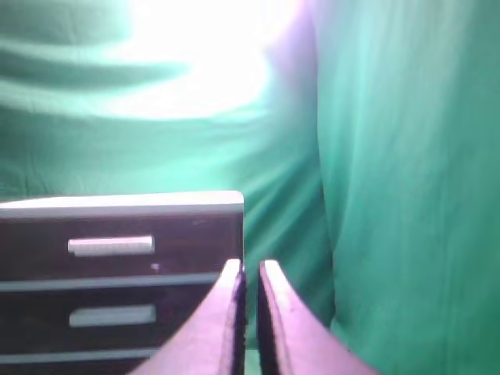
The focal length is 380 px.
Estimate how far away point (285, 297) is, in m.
0.091
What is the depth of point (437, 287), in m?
0.412
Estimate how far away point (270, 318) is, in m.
0.084
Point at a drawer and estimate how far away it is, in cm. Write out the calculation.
Position in the image: (110, 248)
Edge pixels: (120, 216), (122, 276)
Apparent size = √((122 - 120)² + (276 - 216)²) = 60 px
True size ≈ 7.5 cm
Depth = focal length · true size / apparent size = 380 · 7.5 / 60 = 47.5 cm
